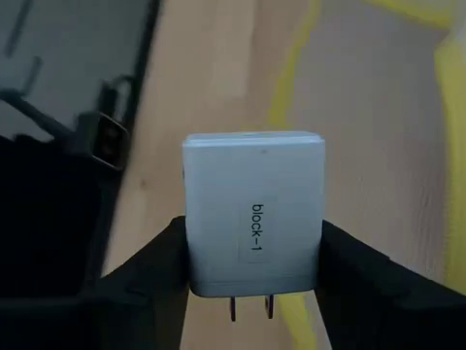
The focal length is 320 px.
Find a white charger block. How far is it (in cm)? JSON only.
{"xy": [253, 171], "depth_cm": 8.1}
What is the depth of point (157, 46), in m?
0.356
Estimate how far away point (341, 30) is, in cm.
27.8
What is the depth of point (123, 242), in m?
0.276
